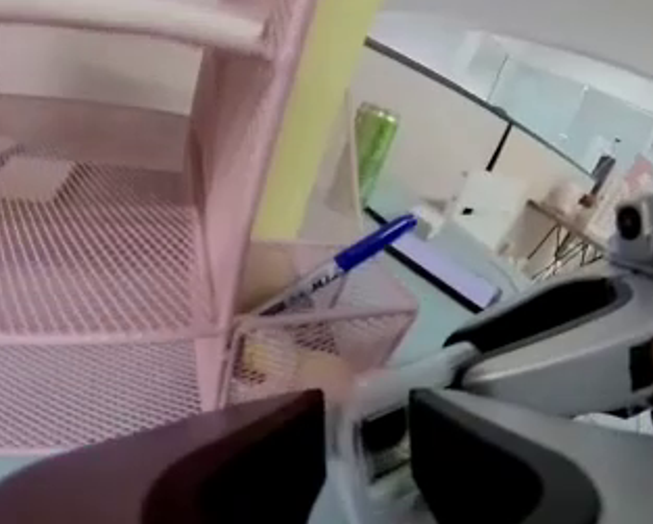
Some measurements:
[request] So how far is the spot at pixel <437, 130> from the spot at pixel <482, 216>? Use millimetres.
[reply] 272
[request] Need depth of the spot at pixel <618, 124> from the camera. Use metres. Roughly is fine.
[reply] 3.22
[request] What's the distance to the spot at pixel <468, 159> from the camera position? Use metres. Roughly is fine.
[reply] 0.91
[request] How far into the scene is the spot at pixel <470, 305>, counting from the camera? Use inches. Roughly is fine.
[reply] 13
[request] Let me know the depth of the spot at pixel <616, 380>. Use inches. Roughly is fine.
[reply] 3
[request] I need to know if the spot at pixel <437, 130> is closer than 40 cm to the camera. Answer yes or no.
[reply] No.
